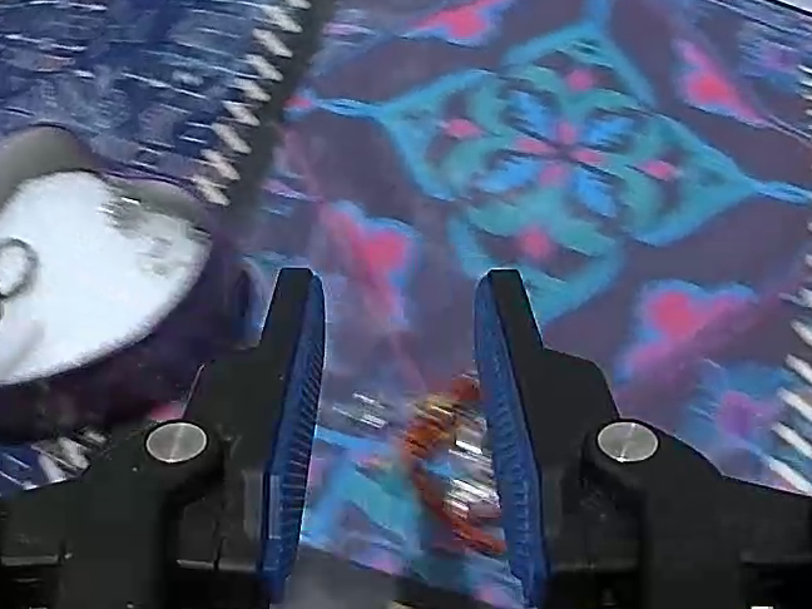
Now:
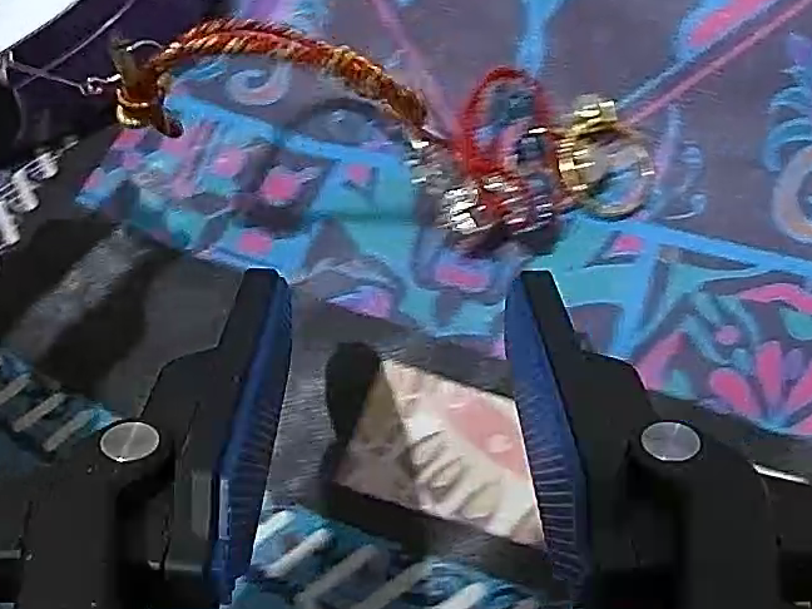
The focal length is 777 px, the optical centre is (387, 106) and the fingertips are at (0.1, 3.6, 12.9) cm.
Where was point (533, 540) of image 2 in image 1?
out of view
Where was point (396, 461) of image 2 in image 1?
out of view
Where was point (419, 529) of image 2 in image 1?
out of view
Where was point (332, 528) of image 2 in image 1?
out of view
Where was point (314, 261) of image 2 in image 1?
[333, 529]
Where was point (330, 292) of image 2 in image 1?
[347, 551]
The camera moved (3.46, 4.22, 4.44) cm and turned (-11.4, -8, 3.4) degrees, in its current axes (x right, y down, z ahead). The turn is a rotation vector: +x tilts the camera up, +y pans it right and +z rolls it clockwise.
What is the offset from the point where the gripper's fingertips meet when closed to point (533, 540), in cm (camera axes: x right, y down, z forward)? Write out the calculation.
Same point in image 1: out of view, so can't triangulate
Depth by eye ≈ 11.7 cm
Right of the camera ≈ 2.5 cm
Down from the camera ≈ 7.5 cm
From the fingertips = (right, down, depth) - fingertips = (2.5, 7.5, 11.7) - (0.1, 3.6, 12.9) = (2.4, 3.9, -1.2) cm
Would the fingertips close on that exact spot? no
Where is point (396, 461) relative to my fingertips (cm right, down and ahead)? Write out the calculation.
Same point in image 1: out of view, so can't triangulate
Depth by eye ≈ 13.2 cm
Right of the camera ≈ 0.2 cm
Down from the camera ≈ 6.5 cm
From the fingertips = (right, down, depth) - fingertips = (0.2, 6.5, 13.2) - (0.1, 3.6, 12.9) = (0.1, 2.9, 0.3) cm
Would the fingertips close on that exact spot? no
